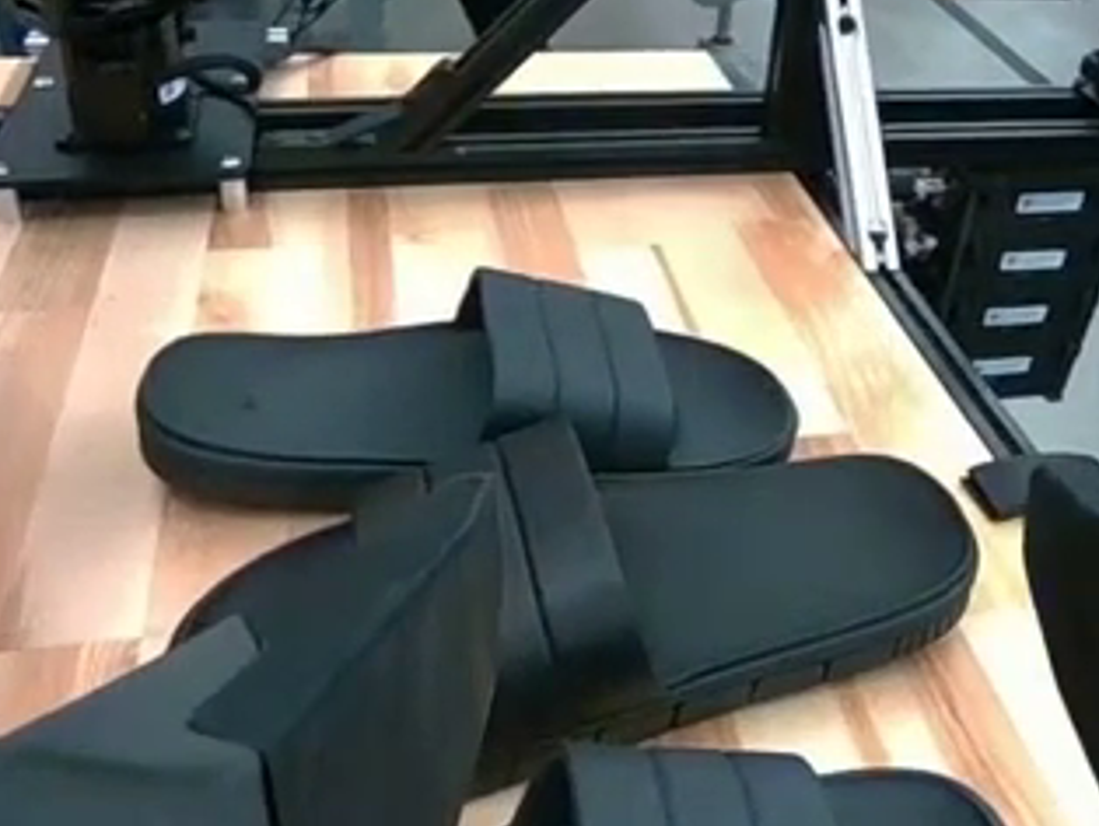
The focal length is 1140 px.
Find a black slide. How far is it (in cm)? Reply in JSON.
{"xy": [281, 418], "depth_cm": 40.6}
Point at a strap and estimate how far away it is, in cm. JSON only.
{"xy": [575, 355], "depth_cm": 40.6}
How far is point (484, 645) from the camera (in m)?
0.097
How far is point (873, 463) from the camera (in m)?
0.422
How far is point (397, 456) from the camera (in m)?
0.397
